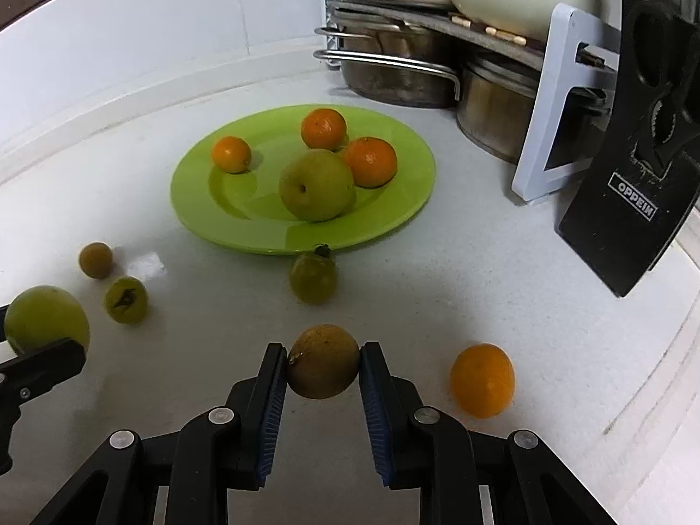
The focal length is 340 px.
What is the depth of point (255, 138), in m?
0.321
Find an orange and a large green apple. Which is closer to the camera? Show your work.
Orange: at (482, 372), depth ≈ 13.4 cm
Large green apple: at (316, 187), depth ≈ 20.6 cm
Comparison: 13.4 < 20.6
Closer: orange
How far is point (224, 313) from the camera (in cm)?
19.5
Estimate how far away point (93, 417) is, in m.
0.148
